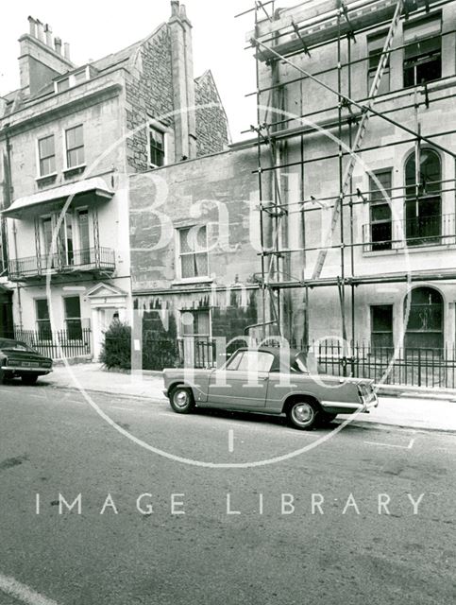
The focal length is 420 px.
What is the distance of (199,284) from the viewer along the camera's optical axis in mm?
14938

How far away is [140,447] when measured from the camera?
643 centimetres

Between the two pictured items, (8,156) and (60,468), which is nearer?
(60,468)

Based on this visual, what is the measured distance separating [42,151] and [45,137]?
0.66m

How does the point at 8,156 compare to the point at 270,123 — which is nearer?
the point at 270,123

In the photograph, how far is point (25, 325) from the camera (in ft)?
66.1

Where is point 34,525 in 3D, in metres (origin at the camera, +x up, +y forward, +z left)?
(-2.18, 4.07, 1.89)

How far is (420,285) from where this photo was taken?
37.1ft

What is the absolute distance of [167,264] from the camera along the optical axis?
15.7 meters

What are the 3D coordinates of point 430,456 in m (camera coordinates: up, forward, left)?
(-2.26, 6.13, -2.99)

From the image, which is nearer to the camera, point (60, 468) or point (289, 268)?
point (60, 468)

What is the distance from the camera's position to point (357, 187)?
1198cm

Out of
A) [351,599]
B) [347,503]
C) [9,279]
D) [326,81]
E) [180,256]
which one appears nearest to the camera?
[351,599]

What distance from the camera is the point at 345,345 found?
448 inches

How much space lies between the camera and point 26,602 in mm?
3006

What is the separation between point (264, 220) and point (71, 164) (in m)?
9.99

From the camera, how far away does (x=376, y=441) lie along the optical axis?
6.89 metres

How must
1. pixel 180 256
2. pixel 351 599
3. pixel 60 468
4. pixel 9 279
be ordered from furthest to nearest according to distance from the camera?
pixel 9 279 > pixel 180 256 > pixel 60 468 > pixel 351 599

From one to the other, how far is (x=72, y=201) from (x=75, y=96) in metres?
4.40

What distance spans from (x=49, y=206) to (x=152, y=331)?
25.0 ft

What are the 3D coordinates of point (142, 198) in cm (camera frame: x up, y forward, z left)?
(405, 1614, 333)

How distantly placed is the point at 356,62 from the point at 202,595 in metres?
13.1

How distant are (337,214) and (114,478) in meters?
9.06
